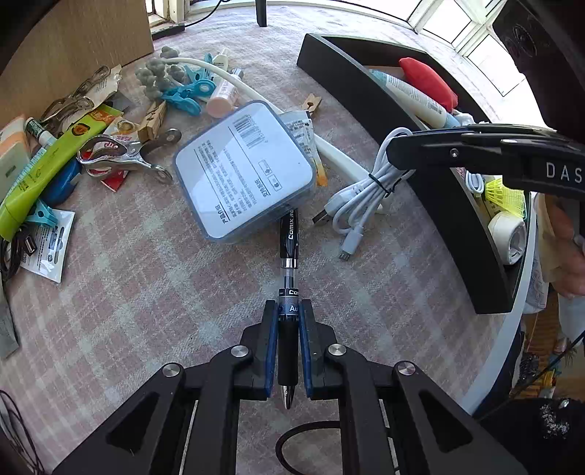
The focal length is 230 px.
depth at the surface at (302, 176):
12 cm
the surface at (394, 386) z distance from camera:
6 cm
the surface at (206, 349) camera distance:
13 cm
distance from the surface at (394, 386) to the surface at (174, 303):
13 cm
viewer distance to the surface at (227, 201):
12 cm
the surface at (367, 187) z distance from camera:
14 cm
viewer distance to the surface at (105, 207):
13 cm
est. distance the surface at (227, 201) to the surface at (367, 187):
9 cm
